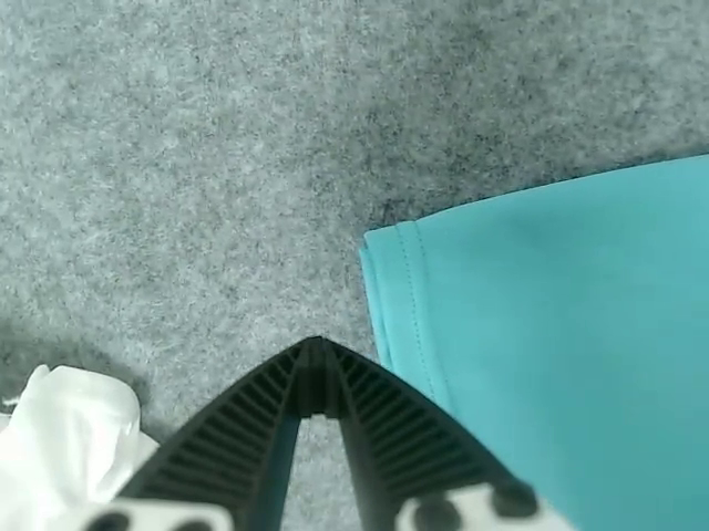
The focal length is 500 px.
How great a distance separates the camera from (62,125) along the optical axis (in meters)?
0.200

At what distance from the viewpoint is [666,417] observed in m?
0.186

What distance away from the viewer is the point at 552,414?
19.1cm

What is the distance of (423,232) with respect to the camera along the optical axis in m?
0.182

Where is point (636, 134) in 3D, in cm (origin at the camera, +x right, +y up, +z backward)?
(10.2, 4.8, -18.1)

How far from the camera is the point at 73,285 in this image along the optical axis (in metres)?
0.206

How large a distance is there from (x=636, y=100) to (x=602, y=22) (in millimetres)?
30

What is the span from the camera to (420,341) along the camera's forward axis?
191mm

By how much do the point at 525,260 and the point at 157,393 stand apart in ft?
0.508

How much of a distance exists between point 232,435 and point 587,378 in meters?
0.146

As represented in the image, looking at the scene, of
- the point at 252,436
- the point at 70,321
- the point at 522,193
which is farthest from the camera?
the point at 70,321

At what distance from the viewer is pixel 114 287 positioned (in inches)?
8.03

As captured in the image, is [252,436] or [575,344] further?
[575,344]

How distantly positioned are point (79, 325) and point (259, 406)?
14.1cm

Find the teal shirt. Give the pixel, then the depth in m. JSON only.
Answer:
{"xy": [553, 331], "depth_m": 0.187}

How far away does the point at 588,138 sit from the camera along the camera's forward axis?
0.599 ft

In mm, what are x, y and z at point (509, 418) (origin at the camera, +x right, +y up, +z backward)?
(60, -58, -192)
